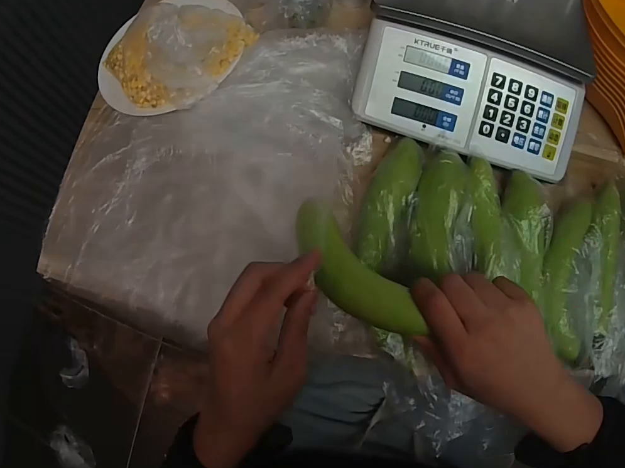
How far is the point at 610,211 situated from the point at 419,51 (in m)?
0.314

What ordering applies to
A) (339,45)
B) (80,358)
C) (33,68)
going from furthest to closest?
(80,358) > (33,68) > (339,45)

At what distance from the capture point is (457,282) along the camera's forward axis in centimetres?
30.1

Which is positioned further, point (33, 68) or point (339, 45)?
point (33, 68)

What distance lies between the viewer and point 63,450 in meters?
0.996

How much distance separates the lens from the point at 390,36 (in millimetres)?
400

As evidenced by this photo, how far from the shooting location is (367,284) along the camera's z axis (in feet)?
1.055

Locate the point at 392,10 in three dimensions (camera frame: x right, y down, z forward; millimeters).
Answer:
(96, -256, 385)

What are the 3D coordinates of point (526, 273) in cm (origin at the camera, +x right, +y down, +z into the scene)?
(23.0, 4.5, 36.8)

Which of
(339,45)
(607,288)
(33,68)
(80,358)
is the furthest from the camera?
(80,358)

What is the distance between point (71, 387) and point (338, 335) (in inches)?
47.99

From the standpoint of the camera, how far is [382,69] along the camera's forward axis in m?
0.416

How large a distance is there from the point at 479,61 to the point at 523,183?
149mm

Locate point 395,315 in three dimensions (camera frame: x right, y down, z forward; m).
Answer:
(0.072, 0.070, 0.323)

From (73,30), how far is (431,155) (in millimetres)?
1269

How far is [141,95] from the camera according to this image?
47.3cm

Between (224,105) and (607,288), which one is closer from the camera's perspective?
(607,288)

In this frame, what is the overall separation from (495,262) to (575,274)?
106 mm

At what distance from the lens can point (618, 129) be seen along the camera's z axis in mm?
421

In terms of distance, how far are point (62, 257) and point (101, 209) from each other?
9.0cm

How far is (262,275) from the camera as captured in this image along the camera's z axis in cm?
27.0

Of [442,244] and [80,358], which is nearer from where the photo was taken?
[442,244]

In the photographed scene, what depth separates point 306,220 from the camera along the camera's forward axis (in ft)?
1.157
